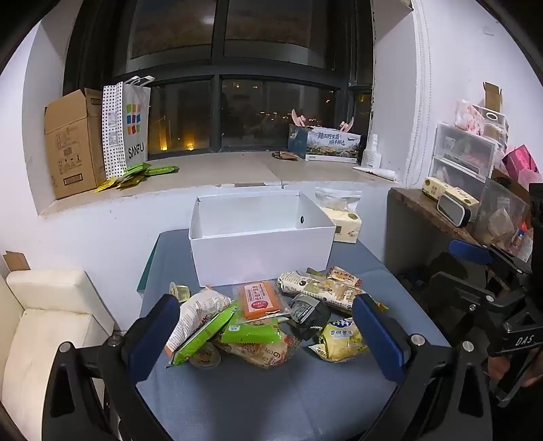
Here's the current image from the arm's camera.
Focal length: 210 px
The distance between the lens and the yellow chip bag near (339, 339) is 0.256m.
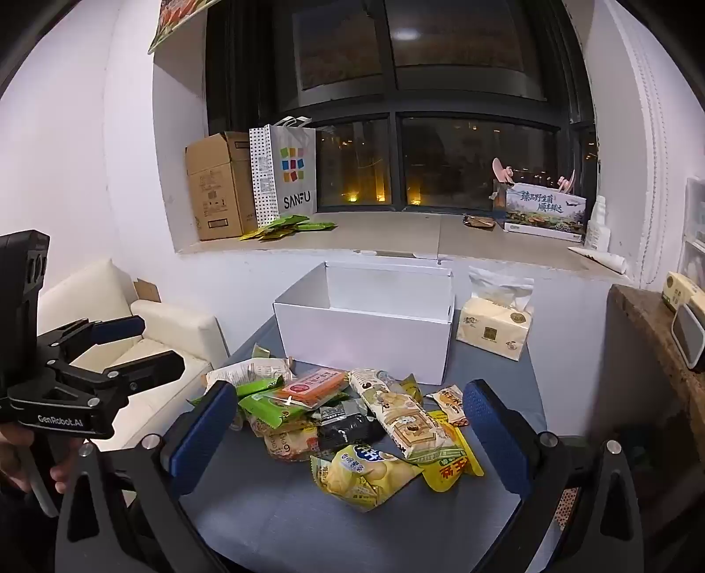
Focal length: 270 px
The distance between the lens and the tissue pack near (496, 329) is 0.418m.
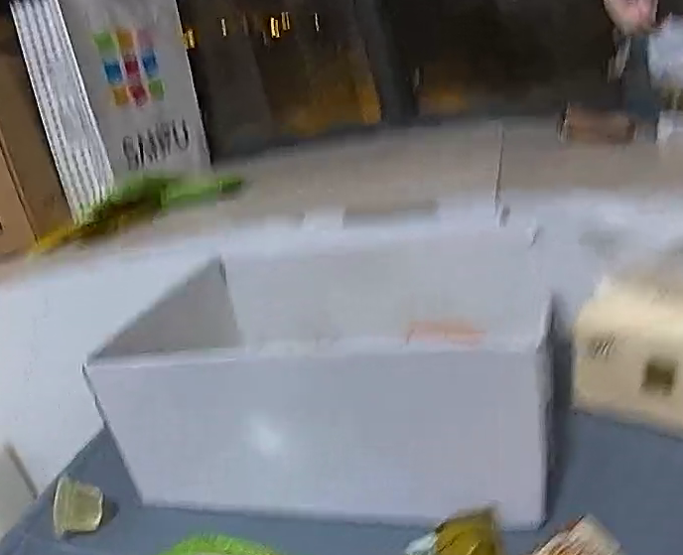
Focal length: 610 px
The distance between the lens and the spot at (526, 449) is 0.297m.
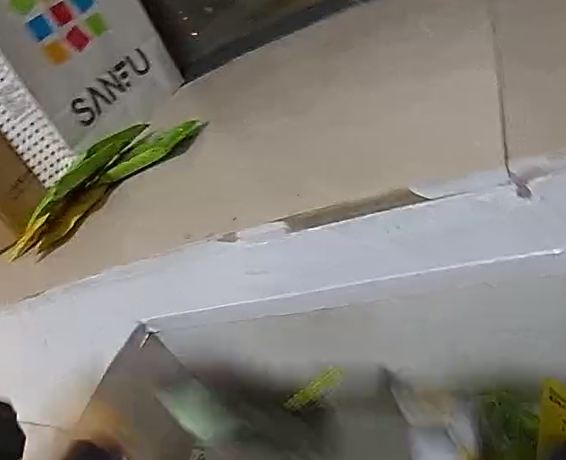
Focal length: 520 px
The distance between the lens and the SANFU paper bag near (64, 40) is 0.708m.
